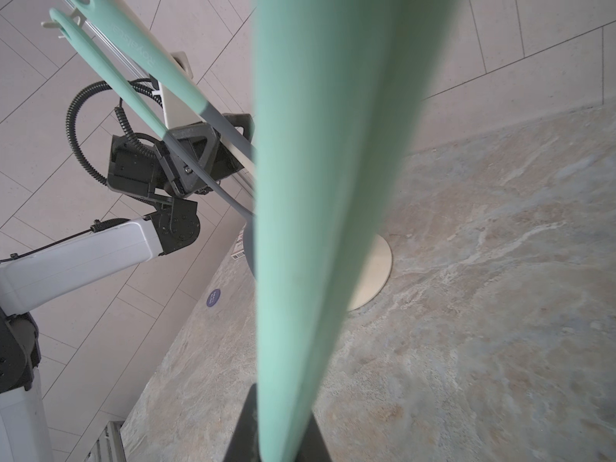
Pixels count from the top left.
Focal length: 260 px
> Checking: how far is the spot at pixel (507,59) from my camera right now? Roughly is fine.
about 37 centimeters
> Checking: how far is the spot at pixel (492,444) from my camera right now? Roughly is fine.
about 23 centimeters
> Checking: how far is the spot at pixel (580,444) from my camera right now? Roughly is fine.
about 21 centimeters
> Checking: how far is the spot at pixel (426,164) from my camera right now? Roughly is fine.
about 47 centimeters
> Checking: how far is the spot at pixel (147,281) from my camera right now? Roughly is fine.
about 67 centimeters
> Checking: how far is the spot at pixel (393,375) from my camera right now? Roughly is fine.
about 30 centimeters
